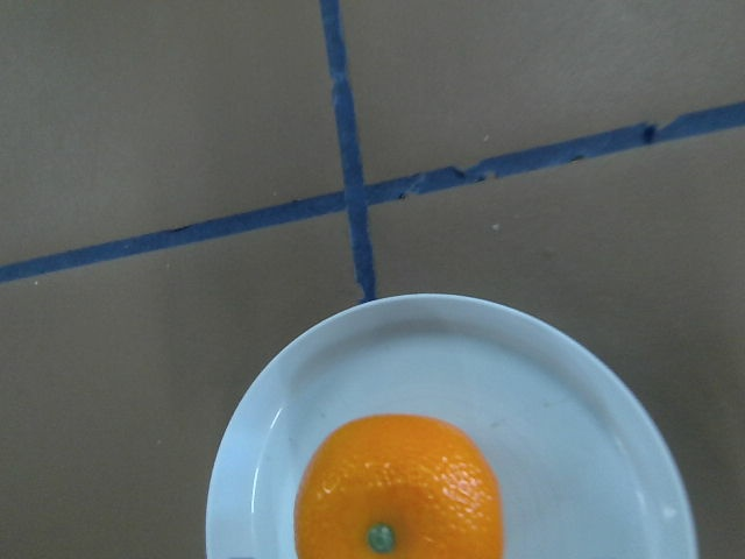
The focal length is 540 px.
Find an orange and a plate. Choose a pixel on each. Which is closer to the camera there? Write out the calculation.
Orange: pixel (397, 486), depth ~ 17.4 cm
Plate: pixel (577, 454), depth ~ 20.6 cm
Comparison: 17.4 < 20.6
Closer: orange
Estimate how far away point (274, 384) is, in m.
0.236
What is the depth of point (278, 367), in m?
0.234
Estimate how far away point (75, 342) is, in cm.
28.4
